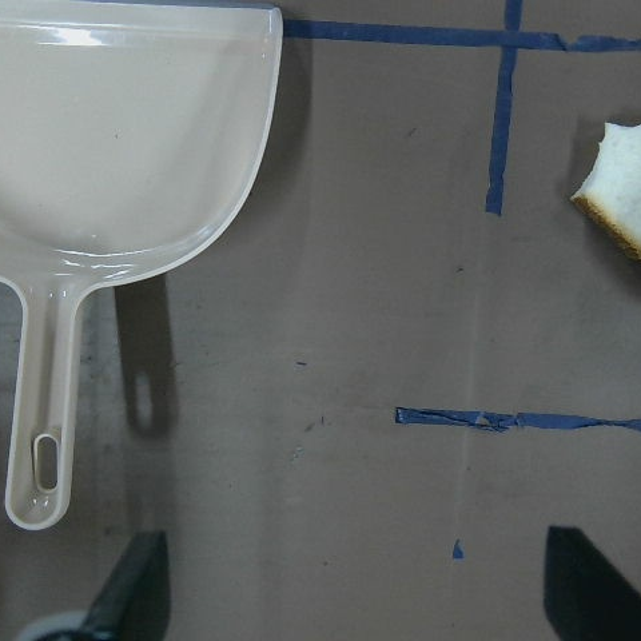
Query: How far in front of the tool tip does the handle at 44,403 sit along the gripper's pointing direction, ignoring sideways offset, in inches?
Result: 6.8 inches
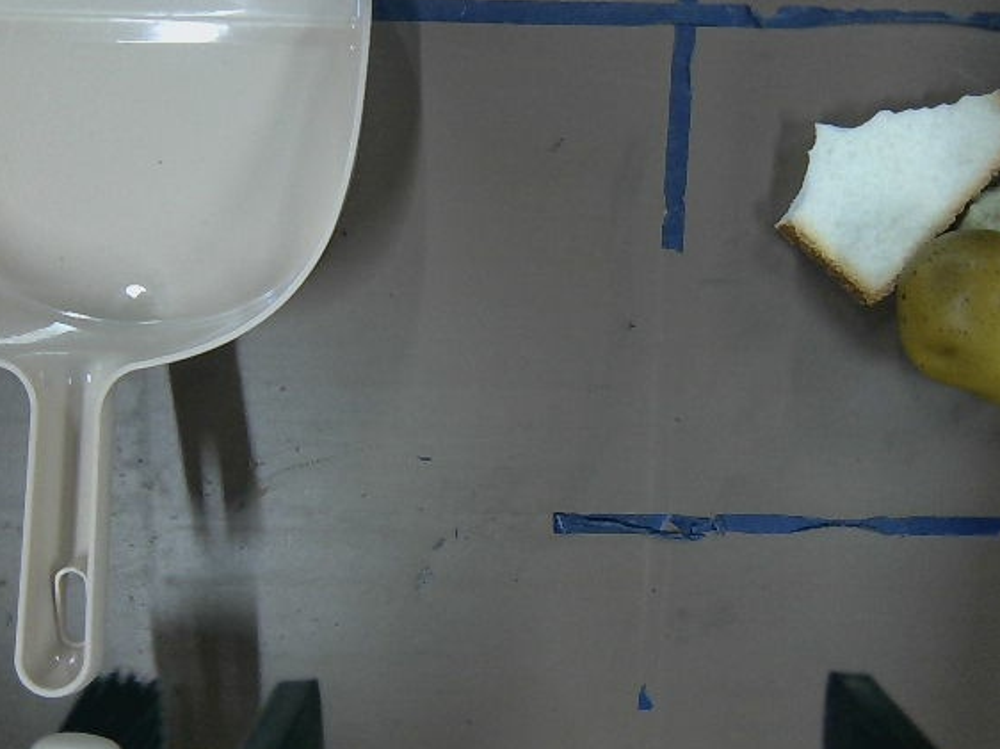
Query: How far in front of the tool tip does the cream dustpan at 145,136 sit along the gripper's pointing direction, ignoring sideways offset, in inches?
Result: 9.1 inches
